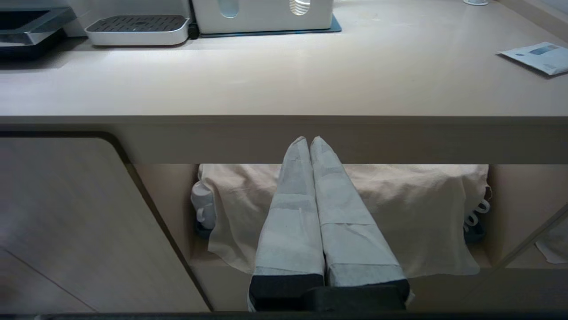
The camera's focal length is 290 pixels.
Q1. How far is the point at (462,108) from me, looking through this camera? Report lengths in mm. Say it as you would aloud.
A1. four hundred seven millimetres

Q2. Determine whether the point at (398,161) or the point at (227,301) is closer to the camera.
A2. the point at (398,161)

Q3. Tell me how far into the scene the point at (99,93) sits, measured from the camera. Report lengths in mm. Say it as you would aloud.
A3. four hundred forty-five millimetres

